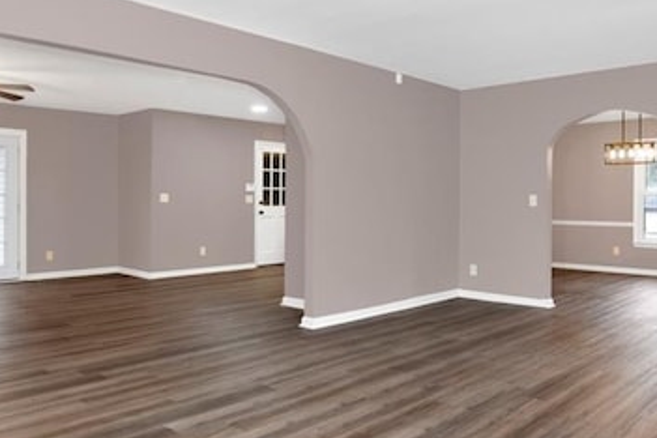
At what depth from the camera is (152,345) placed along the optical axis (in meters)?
4.74

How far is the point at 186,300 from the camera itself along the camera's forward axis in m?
6.75

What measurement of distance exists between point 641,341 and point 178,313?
4.36 meters

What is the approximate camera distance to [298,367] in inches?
158

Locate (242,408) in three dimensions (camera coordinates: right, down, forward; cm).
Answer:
(-47, 106, 325)

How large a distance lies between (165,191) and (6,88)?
9.48 feet

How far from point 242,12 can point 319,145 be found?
1410 millimetres

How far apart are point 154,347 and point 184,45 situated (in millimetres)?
2340

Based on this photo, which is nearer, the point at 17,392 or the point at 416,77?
the point at 17,392

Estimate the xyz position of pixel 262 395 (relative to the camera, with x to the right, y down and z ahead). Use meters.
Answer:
(-0.38, 1.05, 3.46)

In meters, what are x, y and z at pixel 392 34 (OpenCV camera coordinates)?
(0.53, -1.50, 4.62)

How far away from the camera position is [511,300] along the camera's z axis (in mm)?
6302

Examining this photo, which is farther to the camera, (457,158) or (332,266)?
(457,158)

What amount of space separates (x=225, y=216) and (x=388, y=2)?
607 centimetres

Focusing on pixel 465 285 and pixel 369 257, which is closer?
pixel 369 257

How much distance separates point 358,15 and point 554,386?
9.47 feet

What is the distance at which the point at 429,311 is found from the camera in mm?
5897

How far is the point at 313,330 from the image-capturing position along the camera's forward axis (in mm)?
5074

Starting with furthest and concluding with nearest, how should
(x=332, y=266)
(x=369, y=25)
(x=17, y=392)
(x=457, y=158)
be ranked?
(x=457, y=158)
(x=332, y=266)
(x=369, y=25)
(x=17, y=392)

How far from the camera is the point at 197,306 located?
638cm

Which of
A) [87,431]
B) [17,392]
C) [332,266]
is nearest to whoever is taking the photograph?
[87,431]

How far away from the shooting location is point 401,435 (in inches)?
112

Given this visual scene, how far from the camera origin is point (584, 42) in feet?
15.2
